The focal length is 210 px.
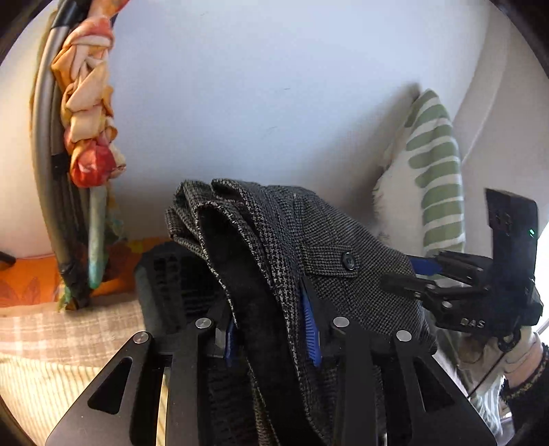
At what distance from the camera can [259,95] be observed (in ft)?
0.66

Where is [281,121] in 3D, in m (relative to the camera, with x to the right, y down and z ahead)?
(0.014, -0.136, 0.244)

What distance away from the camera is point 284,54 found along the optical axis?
0.17m

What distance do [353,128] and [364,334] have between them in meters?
0.35

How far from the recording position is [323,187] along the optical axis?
40.1cm

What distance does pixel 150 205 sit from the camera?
232 mm

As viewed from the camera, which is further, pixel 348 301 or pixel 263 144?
pixel 263 144

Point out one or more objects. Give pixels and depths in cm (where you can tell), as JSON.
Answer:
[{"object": "grey houndstooth pants", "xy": [309, 247]}, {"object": "knotted orange cloth", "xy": [89, 113]}, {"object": "black button", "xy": [348, 260]}, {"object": "green-striped white pillow", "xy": [432, 178], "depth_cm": 33.8}]

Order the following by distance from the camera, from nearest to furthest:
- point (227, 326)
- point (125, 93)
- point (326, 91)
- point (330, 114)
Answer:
point (227, 326), point (125, 93), point (326, 91), point (330, 114)

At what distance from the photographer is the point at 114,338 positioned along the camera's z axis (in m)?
0.15

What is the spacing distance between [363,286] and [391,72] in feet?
1.22

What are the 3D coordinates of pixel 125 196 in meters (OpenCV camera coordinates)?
(-0.169, -0.036, 0.201)

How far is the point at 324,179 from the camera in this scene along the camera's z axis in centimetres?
38.3

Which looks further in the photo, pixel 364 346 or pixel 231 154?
pixel 231 154

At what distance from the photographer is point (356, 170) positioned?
41.7cm

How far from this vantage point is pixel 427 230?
36.5 centimetres

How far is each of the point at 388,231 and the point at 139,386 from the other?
0.47 metres

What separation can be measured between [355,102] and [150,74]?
0.29m
